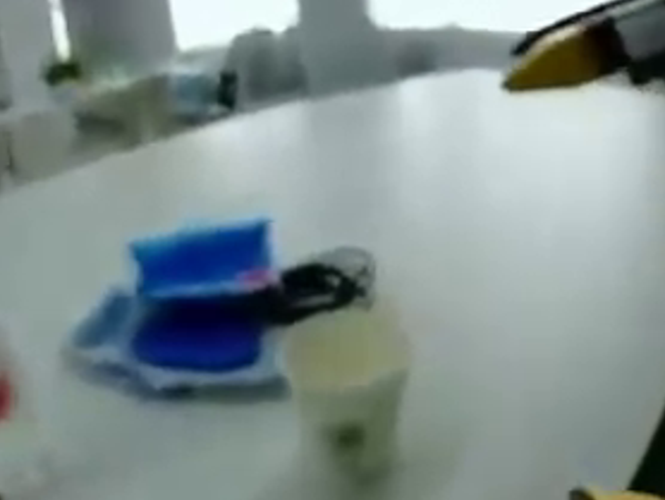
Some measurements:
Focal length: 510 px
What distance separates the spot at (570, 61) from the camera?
0.207m

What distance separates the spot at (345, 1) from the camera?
2.969m

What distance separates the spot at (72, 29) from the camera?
5.090m

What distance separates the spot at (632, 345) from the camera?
0.358m

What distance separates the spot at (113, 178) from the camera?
0.918m

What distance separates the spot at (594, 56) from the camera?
0.204m

